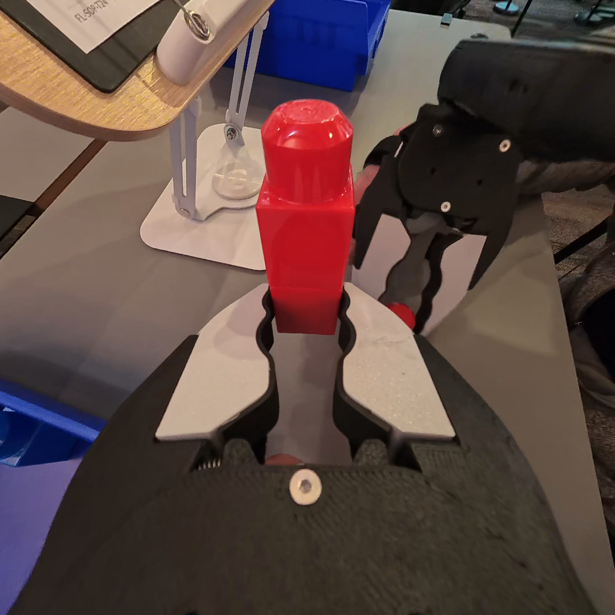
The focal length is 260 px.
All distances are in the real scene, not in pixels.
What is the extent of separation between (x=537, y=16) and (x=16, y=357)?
436.3 centimetres

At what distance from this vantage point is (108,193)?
1.024ft

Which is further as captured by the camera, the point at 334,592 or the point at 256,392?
the point at 256,392

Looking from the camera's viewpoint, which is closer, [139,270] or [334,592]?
[334,592]

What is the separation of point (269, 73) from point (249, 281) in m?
0.398

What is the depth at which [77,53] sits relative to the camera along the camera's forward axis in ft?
0.335

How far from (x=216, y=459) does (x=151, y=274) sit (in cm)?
25.6

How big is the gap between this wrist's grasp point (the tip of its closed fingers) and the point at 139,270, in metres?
0.218

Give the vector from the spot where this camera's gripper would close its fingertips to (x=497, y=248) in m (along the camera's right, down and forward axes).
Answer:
(0.130, -0.030, 0.034)

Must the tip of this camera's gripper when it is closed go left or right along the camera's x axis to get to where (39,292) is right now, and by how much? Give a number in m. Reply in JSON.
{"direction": "left", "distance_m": 0.265}

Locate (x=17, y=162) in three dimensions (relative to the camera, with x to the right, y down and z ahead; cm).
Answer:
(-37.1, -18.6, 33.0)

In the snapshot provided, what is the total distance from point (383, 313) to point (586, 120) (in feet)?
0.268

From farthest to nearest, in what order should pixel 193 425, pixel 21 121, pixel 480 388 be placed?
pixel 21 121
pixel 480 388
pixel 193 425

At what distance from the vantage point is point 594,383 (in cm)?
27.1

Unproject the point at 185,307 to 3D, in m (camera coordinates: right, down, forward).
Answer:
(-0.120, 0.000, 0.253)

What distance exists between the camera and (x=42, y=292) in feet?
0.836

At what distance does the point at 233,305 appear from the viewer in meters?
0.107

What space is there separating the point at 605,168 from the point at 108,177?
1.836 ft

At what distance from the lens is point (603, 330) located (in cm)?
29.2

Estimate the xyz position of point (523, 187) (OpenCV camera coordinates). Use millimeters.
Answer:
(240, -133, 287)

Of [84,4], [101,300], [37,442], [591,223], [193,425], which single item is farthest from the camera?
[591,223]

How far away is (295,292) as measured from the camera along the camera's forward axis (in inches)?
4.36

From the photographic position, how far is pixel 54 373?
0.223m

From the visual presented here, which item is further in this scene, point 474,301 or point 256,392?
point 474,301

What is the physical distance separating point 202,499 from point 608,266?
48.6 centimetres

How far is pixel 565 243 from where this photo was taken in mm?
1337

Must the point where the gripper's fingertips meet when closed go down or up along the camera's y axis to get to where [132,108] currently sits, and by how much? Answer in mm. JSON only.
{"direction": "up", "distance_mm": 79}
